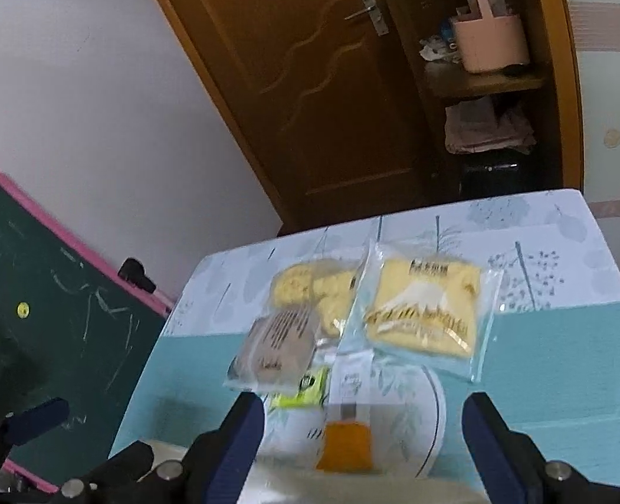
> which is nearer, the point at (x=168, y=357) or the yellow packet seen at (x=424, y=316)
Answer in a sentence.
Of the point at (x=168, y=357) and the yellow packet seen at (x=424, y=316), the camera is closer to the yellow packet seen at (x=424, y=316).
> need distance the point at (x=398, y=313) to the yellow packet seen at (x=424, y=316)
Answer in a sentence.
The distance from the point at (x=398, y=313) to the yellow packet seen at (x=424, y=316) is 1.0 inches.
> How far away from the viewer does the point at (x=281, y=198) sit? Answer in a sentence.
The camera sees the point at (x=281, y=198) at a depth of 72.6 inches.
